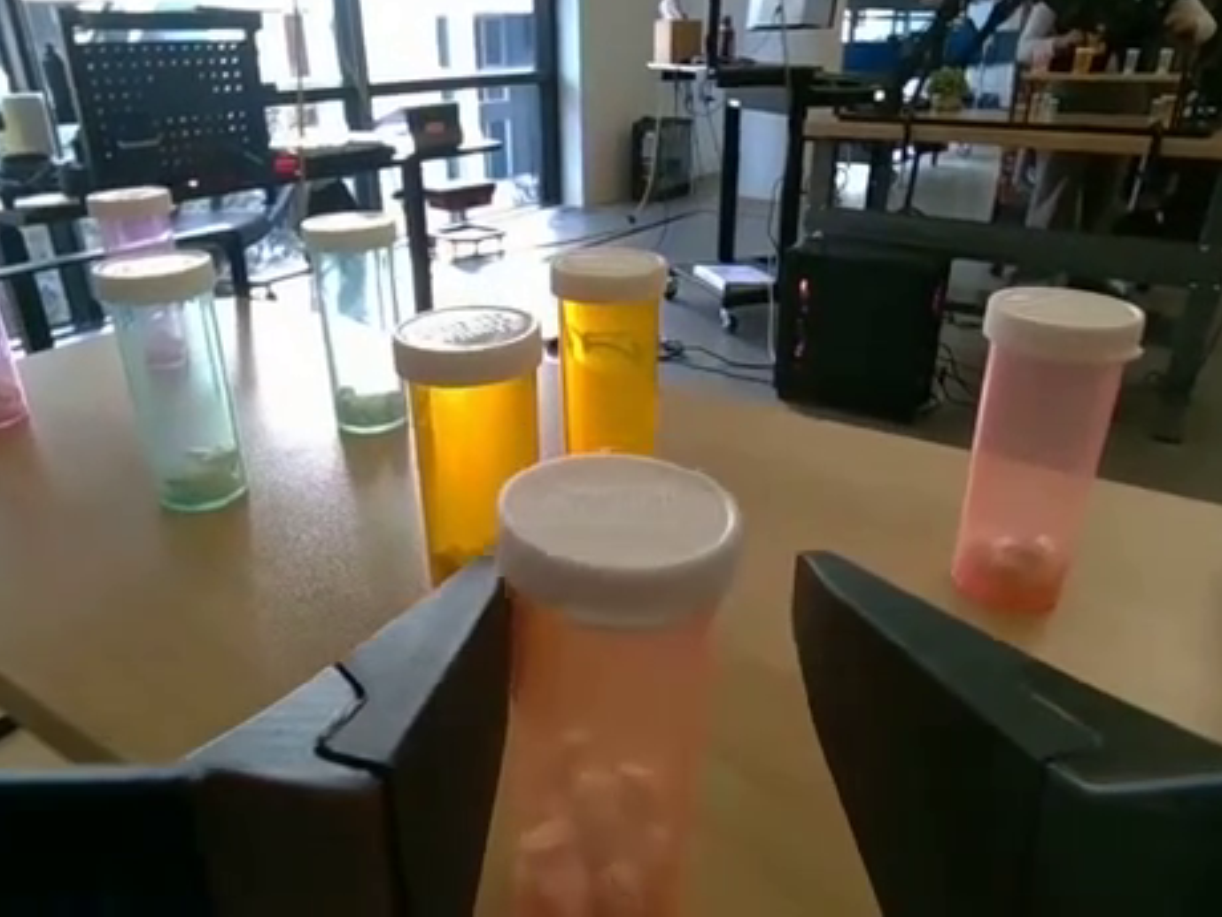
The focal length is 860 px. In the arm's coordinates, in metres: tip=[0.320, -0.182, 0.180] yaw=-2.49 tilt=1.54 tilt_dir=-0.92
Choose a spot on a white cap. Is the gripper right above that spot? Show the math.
White cap: pixel (617, 522)
Where the gripper would land: (669, 585)
Error right in the image ≈ -0.007 m
Error up in the image ≈ -0.004 m
Image right, in the arm's axes = (cos(yaw), sin(yaw)) = (cos(-2.49), sin(-2.49)) = (-0.795, -0.606)
Image up, in the arm's axes = (-sin(yaw), cos(yaw)) = (0.606, -0.795)
Move = error right × image right + error up × image up = -0.007 × (-0.795, -0.606) + (-0.004) × (0.606, -0.795) = (0.003, 0.007) m
Target = tip + move = (0.320, -0.182) + (0.003, 0.007) = (0.323, -0.175) m
Distance to move = √(0.003² + 0.007²) = 0.008 m
Lined up (within 0.02 m)? 0.008 < 0.02, so yes
